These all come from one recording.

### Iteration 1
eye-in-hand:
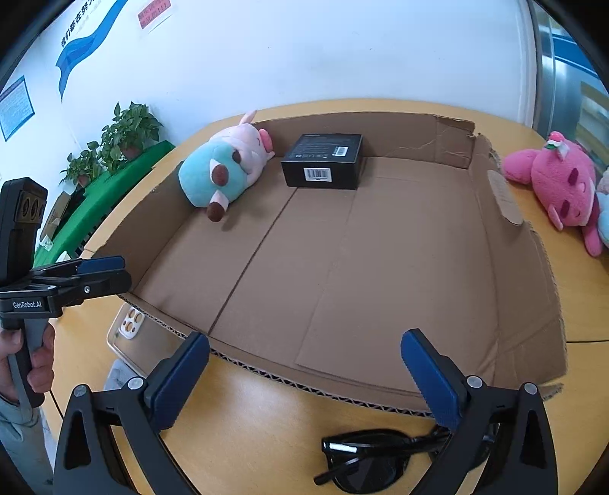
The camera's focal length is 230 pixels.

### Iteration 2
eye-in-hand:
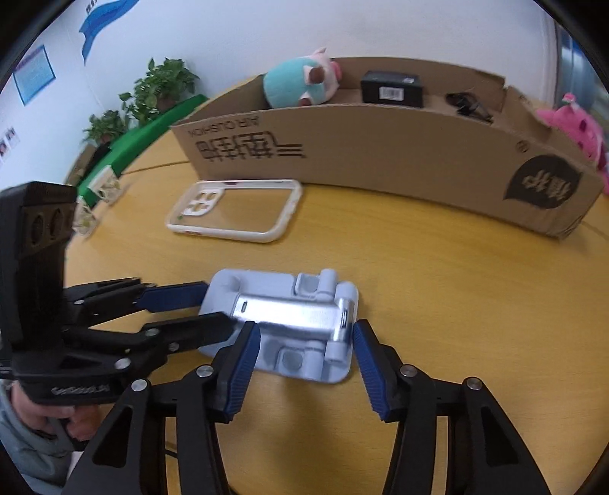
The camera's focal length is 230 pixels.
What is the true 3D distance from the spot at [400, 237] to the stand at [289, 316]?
Around 10.1 cm.
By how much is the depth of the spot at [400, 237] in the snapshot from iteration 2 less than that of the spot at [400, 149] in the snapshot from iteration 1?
11.3 cm.
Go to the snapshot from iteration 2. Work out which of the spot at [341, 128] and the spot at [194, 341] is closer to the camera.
The spot at [194, 341].
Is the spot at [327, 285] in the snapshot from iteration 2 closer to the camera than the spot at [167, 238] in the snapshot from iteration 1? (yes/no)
Yes.
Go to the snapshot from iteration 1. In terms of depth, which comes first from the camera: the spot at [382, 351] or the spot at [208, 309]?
The spot at [382, 351].
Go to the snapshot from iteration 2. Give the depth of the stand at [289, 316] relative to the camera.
Around 12.8 cm.
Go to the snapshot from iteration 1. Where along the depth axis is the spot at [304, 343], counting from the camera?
Around 16.6 cm.
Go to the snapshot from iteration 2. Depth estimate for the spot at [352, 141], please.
Around 15.1 cm.
